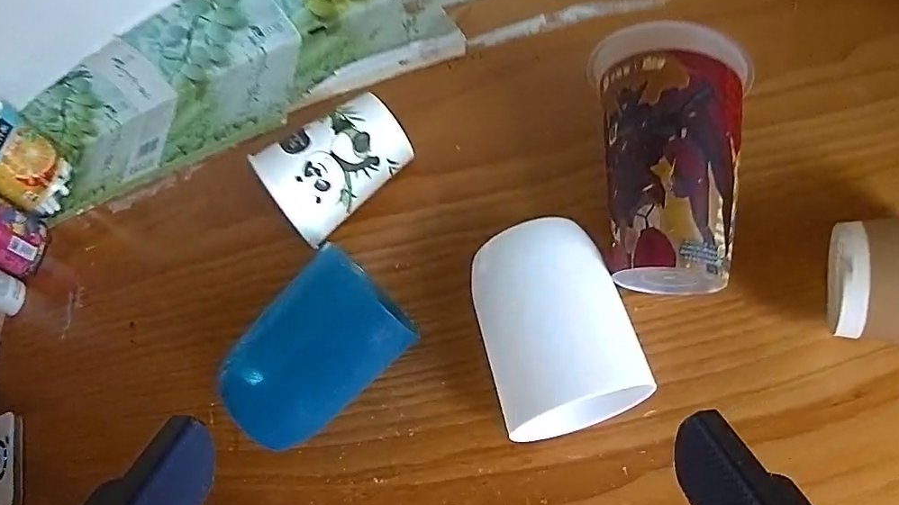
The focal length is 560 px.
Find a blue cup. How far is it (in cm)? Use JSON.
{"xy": [313, 348], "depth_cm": 25.8}
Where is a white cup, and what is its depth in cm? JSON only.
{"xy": [557, 333], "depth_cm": 22.0}
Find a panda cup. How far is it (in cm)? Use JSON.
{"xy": [334, 168], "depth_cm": 30.8}
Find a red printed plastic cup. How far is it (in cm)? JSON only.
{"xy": [674, 171], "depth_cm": 21.8}
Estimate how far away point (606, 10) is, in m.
0.357
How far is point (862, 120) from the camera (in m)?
0.255
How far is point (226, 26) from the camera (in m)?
0.445
